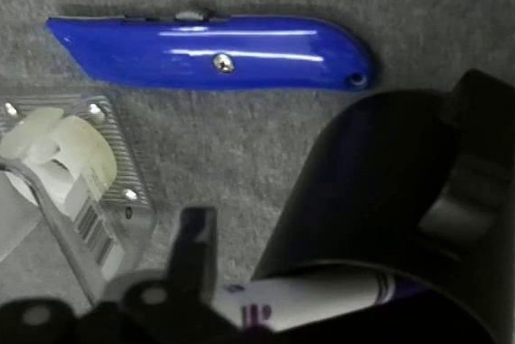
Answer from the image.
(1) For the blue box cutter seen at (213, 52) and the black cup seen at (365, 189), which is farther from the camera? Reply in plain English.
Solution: Measured from the camera, the farther of the blue box cutter seen at (213, 52) and the black cup seen at (365, 189) is the blue box cutter.
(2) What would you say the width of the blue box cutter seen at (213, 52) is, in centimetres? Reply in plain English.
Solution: The blue box cutter seen at (213, 52) is roughly 3.1 cm across.
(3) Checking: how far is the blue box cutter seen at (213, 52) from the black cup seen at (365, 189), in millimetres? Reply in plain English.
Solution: Going straight from the blue box cutter seen at (213, 52) to the black cup seen at (365, 189) covers 92 mm.
